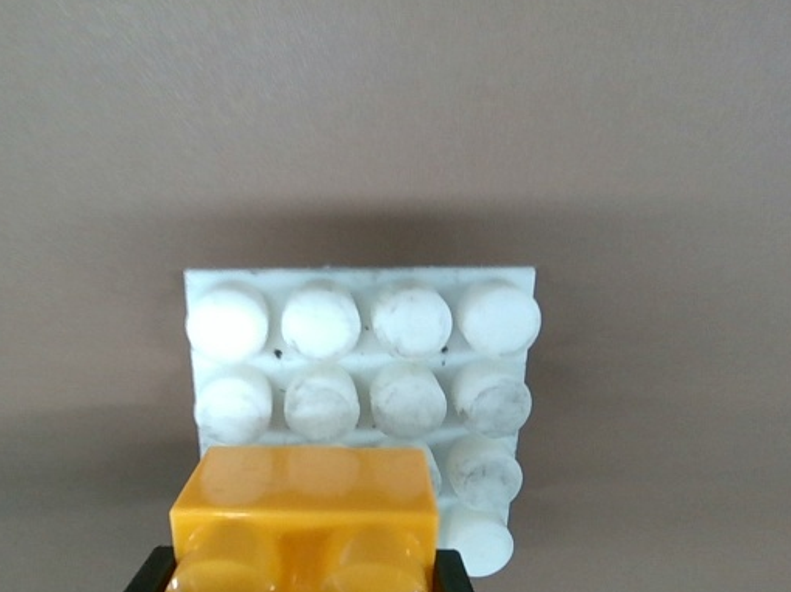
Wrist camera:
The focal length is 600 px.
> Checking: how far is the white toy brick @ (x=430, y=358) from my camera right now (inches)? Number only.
8.7
